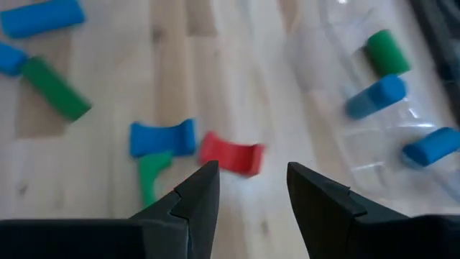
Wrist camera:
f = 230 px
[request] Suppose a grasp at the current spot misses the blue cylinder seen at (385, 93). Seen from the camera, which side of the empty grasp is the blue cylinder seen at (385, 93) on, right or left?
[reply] Right
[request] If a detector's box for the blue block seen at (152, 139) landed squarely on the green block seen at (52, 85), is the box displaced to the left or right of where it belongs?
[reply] Left
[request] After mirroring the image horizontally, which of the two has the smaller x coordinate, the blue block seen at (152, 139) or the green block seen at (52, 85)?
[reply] The blue block
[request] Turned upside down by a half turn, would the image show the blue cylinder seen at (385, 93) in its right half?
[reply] No
